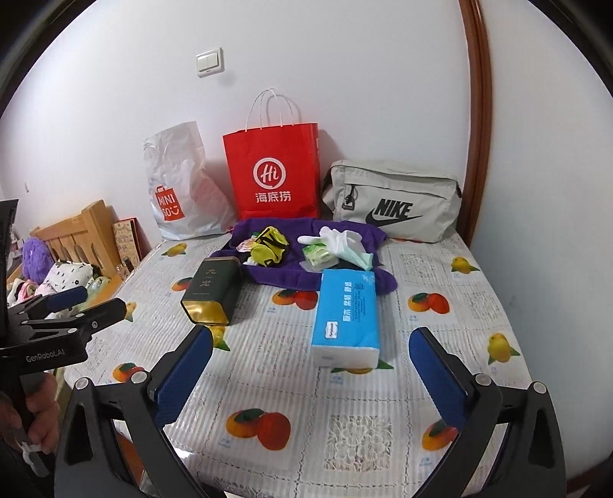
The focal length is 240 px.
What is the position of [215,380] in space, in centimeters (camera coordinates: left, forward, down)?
(14.1, 29.2, 17.5)

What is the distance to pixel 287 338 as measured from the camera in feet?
1.172

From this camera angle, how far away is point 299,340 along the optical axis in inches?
13.91

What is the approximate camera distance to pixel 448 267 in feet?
1.543

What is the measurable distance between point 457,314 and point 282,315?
315 mm

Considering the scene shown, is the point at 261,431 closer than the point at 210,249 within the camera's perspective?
Yes

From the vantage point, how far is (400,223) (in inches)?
21.46

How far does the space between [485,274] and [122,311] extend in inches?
33.23

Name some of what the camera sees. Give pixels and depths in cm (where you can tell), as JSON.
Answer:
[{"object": "dark green tin", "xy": [215, 291], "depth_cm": 35.9}, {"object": "purple cloth", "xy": [291, 268]}, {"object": "yellow-green pouch", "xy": [270, 245], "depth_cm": 50.8}, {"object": "small green tissue pack", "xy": [320, 259], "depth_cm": 45.1}, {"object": "white glove", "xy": [341, 239], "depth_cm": 43.7}, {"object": "blue tissue pack", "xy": [345, 310], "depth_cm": 31.9}]

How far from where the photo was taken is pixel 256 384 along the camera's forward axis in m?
0.289

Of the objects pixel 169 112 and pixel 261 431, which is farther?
pixel 169 112

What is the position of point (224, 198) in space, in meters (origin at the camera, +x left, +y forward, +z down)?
(0.249, 0.627, -0.177)

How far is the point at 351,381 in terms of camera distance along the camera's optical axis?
0.943 feet

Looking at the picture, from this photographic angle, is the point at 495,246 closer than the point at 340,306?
No

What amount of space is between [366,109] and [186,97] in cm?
56.3

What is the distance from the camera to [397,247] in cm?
54.4

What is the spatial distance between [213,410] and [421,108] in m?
0.836

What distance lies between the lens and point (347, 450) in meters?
0.206
